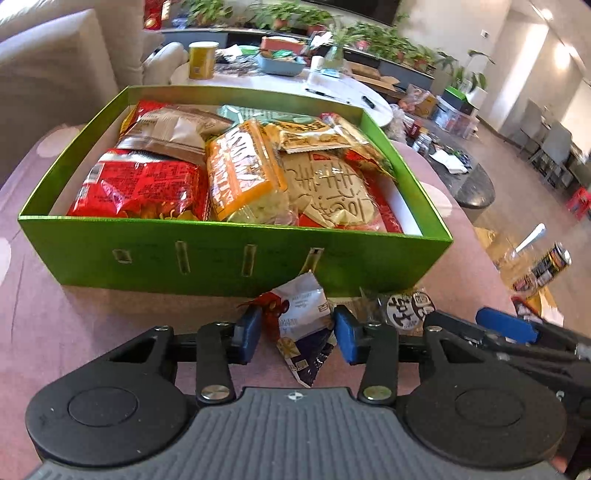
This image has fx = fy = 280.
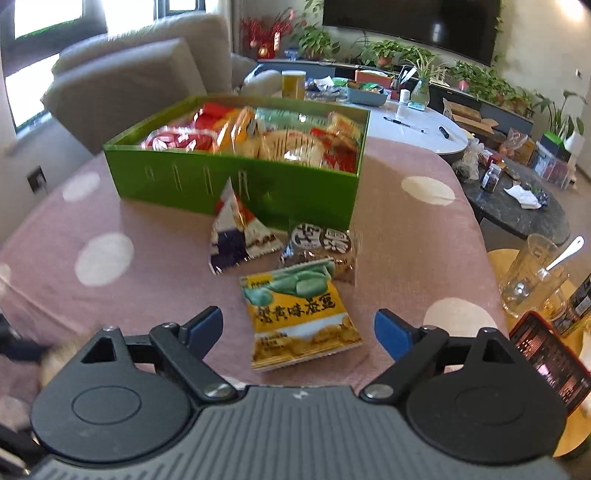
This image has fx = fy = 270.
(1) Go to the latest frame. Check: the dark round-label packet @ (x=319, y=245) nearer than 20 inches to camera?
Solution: yes
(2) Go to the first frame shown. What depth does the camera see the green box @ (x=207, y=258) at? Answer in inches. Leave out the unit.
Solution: 5.8
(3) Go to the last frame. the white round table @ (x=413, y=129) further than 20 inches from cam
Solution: yes
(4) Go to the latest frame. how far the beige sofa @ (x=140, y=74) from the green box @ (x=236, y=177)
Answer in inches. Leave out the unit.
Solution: 18.1
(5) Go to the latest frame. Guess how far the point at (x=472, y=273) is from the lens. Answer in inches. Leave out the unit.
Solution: 8.4
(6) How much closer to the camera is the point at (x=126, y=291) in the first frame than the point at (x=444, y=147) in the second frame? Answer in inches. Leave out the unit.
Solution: 20.4
